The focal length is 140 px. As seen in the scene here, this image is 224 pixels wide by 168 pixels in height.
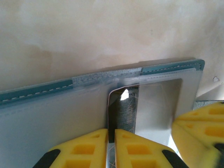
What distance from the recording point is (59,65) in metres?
0.07

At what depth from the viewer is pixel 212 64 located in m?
0.12

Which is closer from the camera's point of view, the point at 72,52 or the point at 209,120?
the point at 72,52

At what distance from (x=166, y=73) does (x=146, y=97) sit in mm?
22

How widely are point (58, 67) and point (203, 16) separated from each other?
100mm

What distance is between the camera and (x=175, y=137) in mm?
101

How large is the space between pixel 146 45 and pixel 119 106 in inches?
1.62

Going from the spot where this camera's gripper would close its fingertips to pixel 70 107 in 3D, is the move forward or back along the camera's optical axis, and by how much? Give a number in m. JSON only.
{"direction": "back", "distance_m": 0.018}

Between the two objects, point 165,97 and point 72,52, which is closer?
point 72,52

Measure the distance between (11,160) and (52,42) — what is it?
0.213 ft

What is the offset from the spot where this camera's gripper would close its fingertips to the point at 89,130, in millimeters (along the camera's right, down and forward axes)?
(-13, -5, -8)

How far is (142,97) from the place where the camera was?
0.306ft

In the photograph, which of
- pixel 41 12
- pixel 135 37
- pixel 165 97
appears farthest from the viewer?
pixel 165 97

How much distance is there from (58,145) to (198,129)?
0.08 meters

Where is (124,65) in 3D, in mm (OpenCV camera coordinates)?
(9, -12, 83)

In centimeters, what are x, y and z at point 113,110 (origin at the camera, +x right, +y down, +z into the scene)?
(0.3, 1.6, 8.8)

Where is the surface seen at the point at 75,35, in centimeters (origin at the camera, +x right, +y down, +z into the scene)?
(-1.6, -2.4, 6.6)

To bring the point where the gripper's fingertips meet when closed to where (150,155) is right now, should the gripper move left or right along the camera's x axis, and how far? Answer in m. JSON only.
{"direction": "right", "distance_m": 0.017}

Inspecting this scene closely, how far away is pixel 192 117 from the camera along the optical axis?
9.9 cm

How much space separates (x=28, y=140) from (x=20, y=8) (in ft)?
0.21

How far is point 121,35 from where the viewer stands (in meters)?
0.07

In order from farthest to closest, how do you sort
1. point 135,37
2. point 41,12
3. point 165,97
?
point 165,97 > point 135,37 > point 41,12

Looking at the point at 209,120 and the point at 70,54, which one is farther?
the point at 209,120

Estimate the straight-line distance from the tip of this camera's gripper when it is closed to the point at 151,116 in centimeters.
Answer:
3.4

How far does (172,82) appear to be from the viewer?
101mm

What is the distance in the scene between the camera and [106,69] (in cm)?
7.9

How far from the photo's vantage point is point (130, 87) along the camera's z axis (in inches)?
3.39
